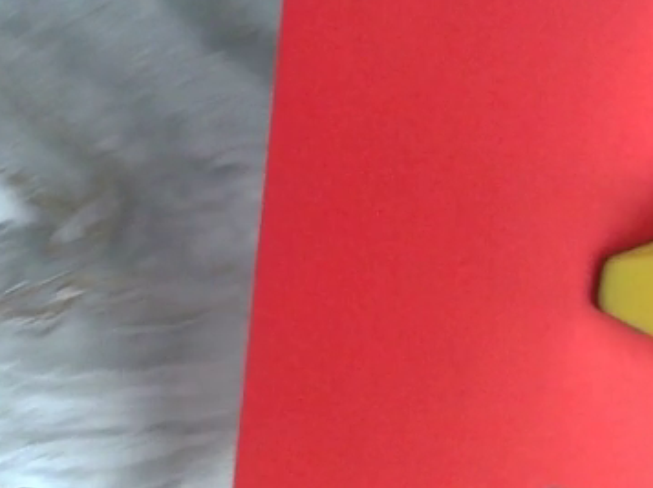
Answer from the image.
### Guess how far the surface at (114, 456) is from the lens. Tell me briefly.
Relative to the camera, the surface at (114, 456) sits at a depth of 23.9 cm.

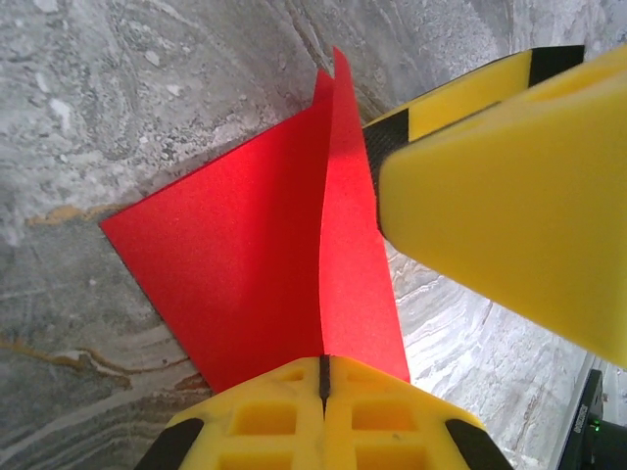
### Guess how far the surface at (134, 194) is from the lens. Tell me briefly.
Relative to the camera, the surface at (134, 194) sits at a depth of 7.5 cm.

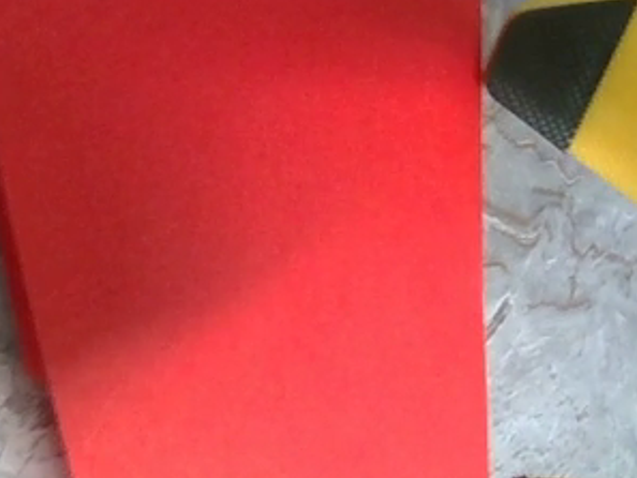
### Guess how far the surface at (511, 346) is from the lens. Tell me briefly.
Relative to the camera, the surface at (511, 346) sits at a depth of 22.2 cm.

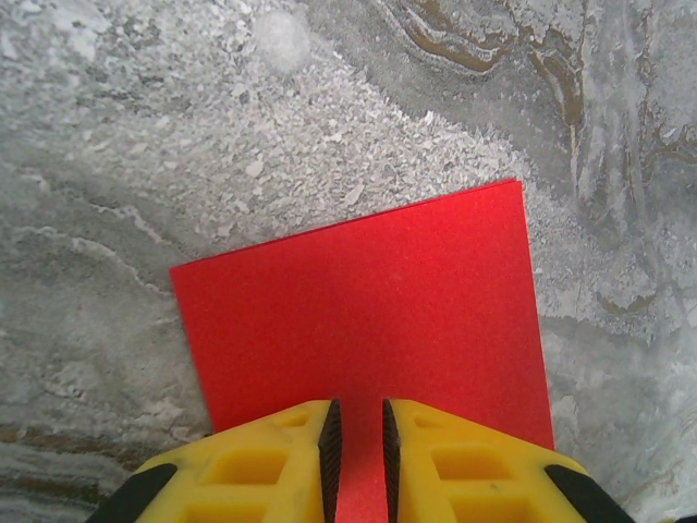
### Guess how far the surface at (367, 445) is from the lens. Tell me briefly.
Relative to the camera, the surface at (367, 445) sits at a depth of 10.0 cm.

